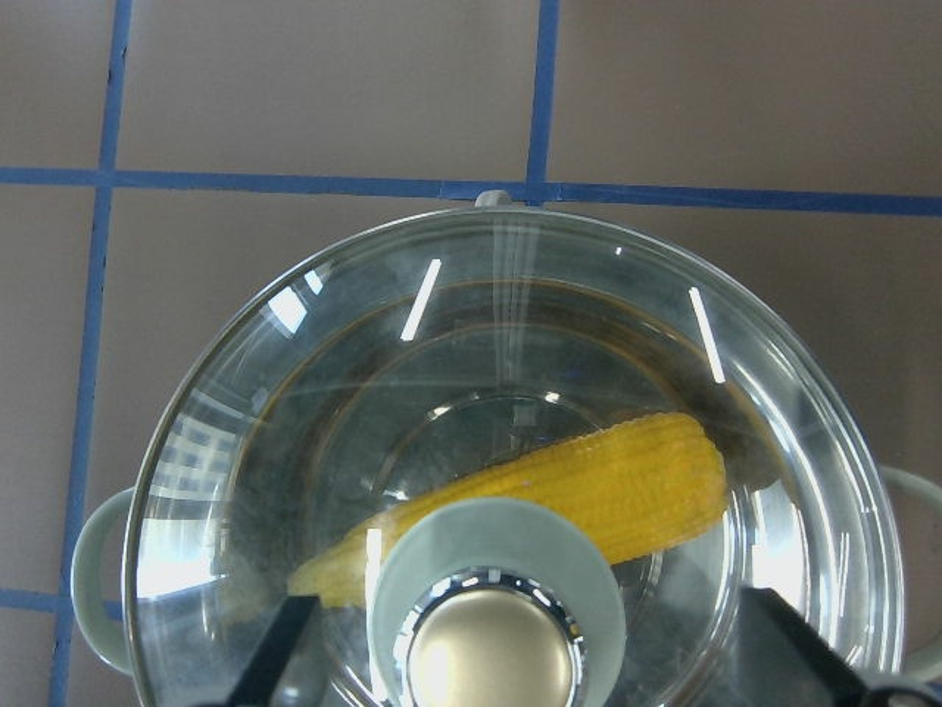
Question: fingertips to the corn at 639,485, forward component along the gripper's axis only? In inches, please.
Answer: Approx. 3.6 inches.

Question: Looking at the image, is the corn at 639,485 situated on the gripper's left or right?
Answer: Right.

